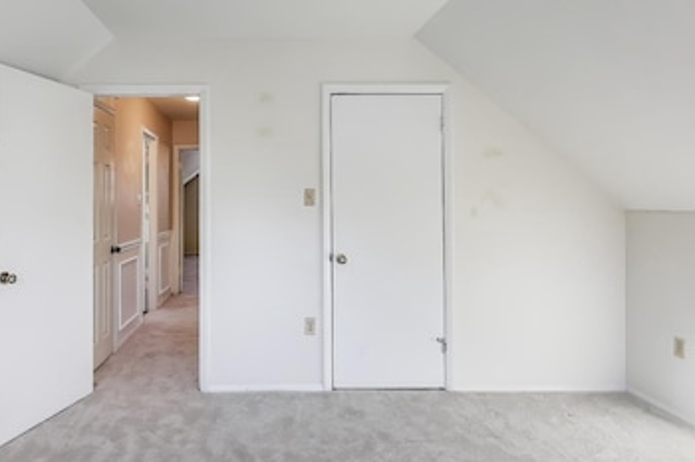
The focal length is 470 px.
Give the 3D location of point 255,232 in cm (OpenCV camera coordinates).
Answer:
(-62, 1, 300)

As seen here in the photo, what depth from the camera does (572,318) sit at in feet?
11.0

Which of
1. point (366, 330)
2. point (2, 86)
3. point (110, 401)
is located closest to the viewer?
point (2, 86)

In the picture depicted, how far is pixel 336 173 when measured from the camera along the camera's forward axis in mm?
3073

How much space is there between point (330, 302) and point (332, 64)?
1.53m

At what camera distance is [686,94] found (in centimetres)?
213

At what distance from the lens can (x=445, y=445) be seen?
2500 millimetres

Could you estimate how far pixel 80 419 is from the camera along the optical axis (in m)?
2.41

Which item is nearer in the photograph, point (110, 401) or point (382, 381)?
point (110, 401)

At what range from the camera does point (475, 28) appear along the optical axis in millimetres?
2657

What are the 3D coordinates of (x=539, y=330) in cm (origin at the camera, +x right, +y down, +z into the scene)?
(117, 63, 331)

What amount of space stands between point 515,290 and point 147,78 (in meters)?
2.71

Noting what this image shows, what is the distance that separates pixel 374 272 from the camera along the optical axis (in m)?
3.14

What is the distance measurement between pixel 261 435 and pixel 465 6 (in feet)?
8.01

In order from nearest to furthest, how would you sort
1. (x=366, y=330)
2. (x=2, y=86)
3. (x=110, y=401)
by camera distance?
(x=2, y=86) → (x=110, y=401) → (x=366, y=330)

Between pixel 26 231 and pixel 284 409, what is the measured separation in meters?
1.74

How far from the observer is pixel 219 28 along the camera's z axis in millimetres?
2766

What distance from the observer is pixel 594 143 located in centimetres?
287

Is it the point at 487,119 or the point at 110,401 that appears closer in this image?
the point at 110,401

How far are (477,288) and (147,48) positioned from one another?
2.61 metres

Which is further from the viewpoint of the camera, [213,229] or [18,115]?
[213,229]

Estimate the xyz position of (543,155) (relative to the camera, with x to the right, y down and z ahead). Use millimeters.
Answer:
(1179, -482, 3268)

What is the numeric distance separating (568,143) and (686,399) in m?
1.54
